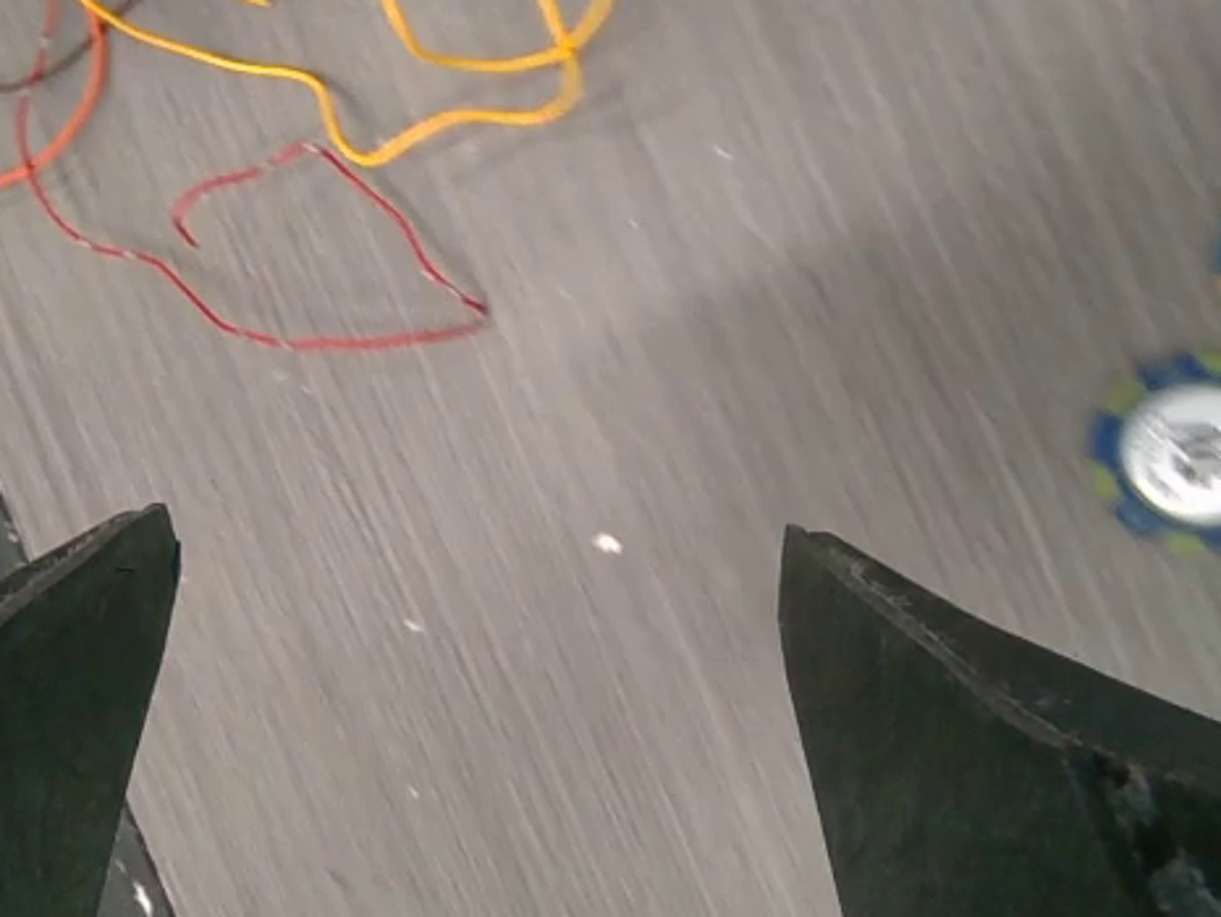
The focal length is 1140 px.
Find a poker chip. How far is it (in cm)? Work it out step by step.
Pixel: (1209, 430)
Edge pixels: (1209, 352), (1209, 548)
Apparent span = 548 - 352 = 196 px
Real span ≈ 3.9 cm
Distance from the camera = focal length * real span / apparent span = 1140 * 3.9 / 196 = 22.7 cm
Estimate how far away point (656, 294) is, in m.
0.26
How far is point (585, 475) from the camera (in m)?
0.28
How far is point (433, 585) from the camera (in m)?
0.30
